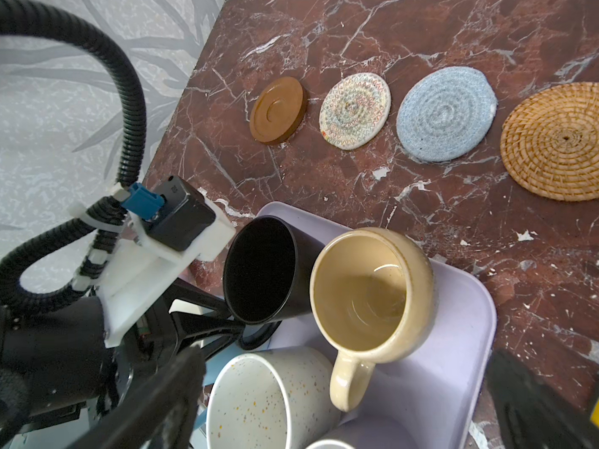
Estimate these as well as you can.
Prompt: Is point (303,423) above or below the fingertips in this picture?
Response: below

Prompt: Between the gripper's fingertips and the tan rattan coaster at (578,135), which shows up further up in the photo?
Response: the tan rattan coaster at (578,135)

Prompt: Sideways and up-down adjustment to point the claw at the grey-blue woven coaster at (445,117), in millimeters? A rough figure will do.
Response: right by 119; up by 20

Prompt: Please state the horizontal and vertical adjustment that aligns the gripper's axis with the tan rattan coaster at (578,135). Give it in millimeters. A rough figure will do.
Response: right by 211; up by 21

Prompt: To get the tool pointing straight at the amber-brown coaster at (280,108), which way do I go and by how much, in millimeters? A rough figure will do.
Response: left by 92; up by 1

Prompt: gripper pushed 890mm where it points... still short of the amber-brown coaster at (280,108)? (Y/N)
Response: N

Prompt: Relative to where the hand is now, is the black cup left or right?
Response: left

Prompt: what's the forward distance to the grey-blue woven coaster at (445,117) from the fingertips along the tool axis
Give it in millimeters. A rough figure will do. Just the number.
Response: 254

